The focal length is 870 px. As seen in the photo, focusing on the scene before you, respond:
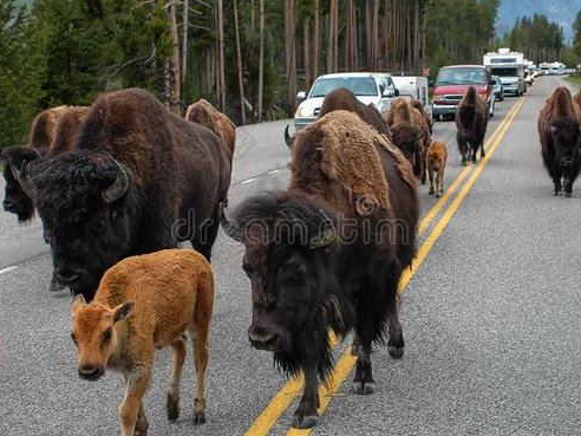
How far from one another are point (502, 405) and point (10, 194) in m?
6.89

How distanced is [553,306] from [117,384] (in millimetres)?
4014

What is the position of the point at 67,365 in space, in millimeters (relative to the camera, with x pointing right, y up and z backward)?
(-1650, -1095, -6475)

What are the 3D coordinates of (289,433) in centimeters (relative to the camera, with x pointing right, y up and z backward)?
(0, -124, -500)

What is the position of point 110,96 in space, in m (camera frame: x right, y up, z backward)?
(-1.51, 1.02, -7.32)

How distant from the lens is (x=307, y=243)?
4789 millimetres

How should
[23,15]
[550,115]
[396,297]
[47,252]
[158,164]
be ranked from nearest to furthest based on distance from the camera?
[396,297] < [158,164] < [47,252] < [550,115] < [23,15]

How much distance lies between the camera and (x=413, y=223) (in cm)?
684

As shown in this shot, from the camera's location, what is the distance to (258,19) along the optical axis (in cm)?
6219

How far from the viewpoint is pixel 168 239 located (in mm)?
7014

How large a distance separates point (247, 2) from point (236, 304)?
5717cm

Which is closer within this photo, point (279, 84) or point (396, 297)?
point (396, 297)

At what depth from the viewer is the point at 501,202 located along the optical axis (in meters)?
14.5

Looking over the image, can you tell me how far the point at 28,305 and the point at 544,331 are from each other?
481cm

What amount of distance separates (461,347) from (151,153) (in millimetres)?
2944

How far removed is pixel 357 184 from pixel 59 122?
3.16 metres

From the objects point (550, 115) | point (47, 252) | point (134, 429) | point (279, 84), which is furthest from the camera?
point (279, 84)

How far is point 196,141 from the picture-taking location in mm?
8756

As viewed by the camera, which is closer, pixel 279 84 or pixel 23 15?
pixel 23 15

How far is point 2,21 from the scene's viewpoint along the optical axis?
2852cm

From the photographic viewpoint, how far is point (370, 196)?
5.79m

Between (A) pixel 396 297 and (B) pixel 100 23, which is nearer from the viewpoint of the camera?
(A) pixel 396 297

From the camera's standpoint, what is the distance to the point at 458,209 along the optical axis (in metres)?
13.9
